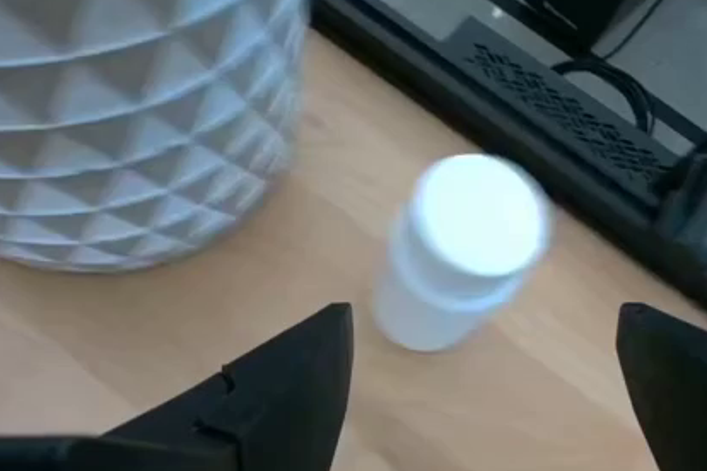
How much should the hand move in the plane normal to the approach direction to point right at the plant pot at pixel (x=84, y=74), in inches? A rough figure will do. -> left by 3, up by 2
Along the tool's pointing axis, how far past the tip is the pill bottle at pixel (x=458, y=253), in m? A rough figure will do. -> 0.03
